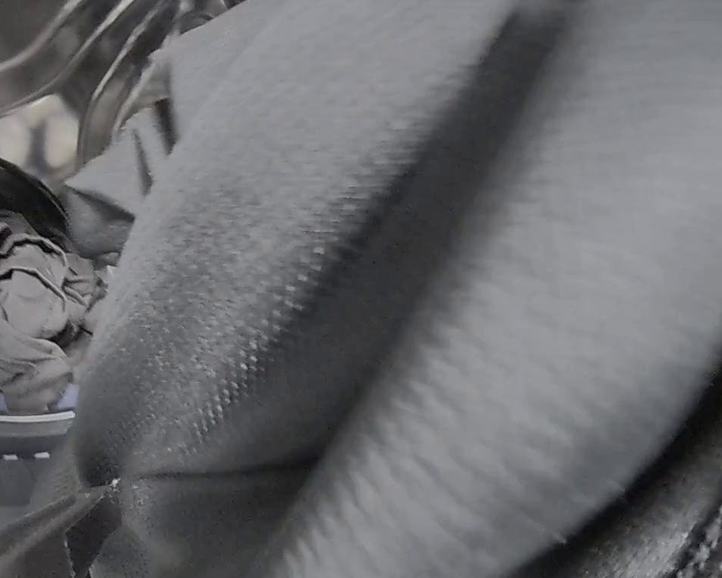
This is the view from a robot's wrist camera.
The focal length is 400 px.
Question: What's the camera depth reading for the surface at (102, 0)? Reply in plain English.
Answer: The photo places the surface at (102, 0) at a depth of 10.5 inches.

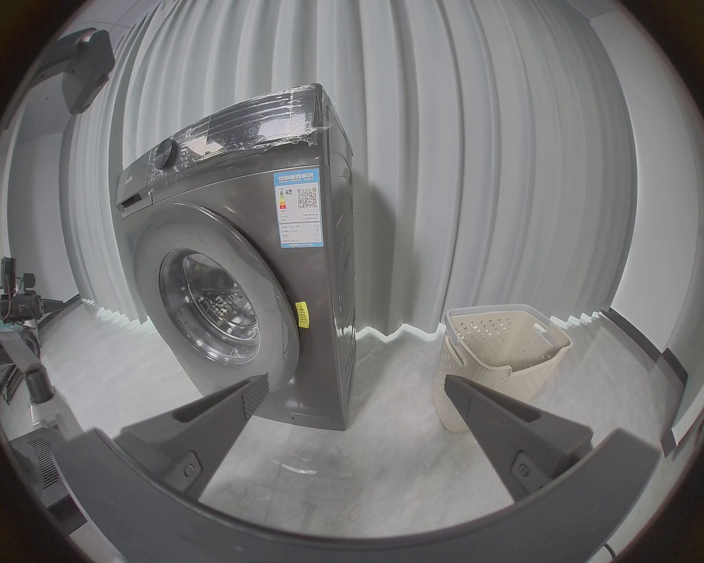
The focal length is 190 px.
Question: What's the camera depth reading for the surface at (417, 154)? Reply in plain English.
Answer: The photo places the surface at (417, 154) at a depth of 26.8 inches.

